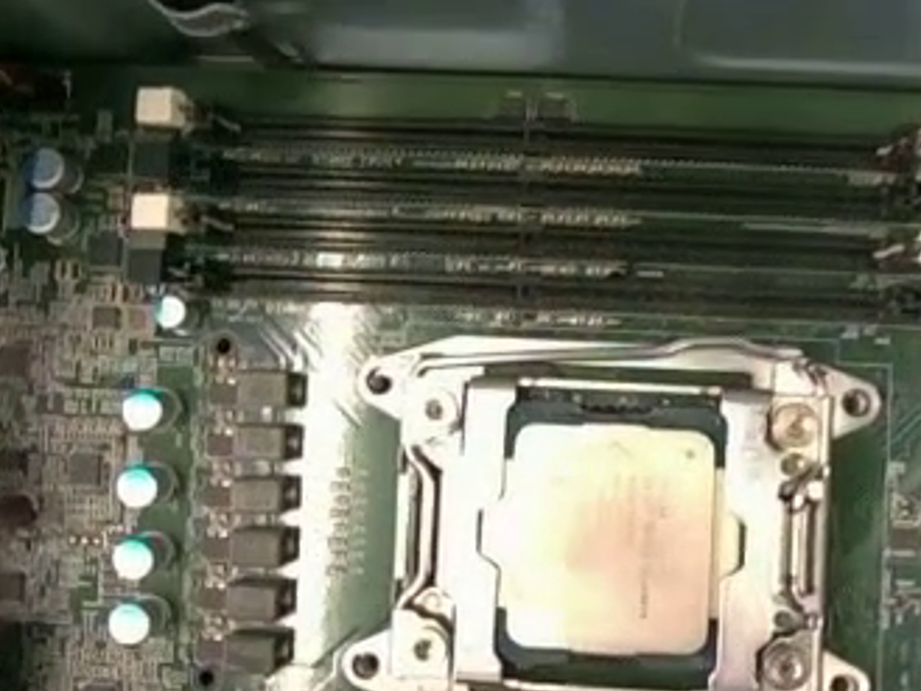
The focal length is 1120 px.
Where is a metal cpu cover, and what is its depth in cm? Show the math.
Location: (614, 504)
Endpoints: (403, 527), (825, 540)
Span in the image = sqrt((825 - 403)^2 + (540 - 527)^2) = 422 px
Physical span: about 8.1 cm
Depth = focal length * physical span / span in the image = 1120 * 8.1 / 422 = 21.5 cm
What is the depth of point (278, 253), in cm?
22.1
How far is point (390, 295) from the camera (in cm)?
22.0
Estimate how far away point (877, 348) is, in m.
0.220
